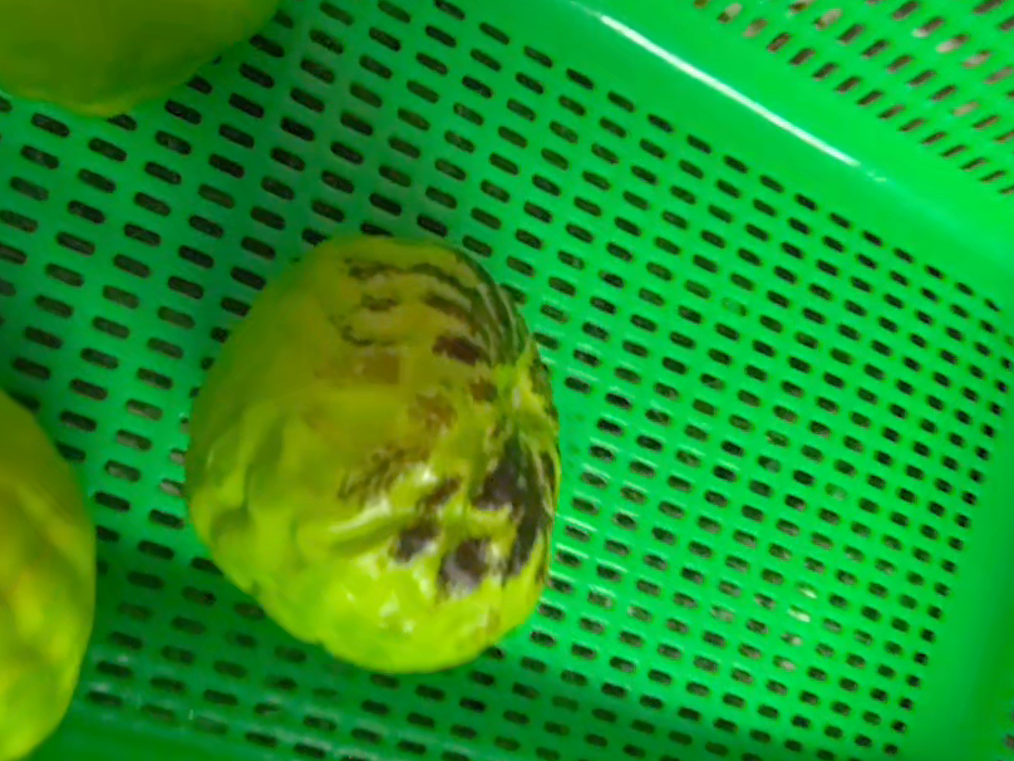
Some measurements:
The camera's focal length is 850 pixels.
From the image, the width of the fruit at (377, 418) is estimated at 6 cm.
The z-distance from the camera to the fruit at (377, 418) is 13 cm.
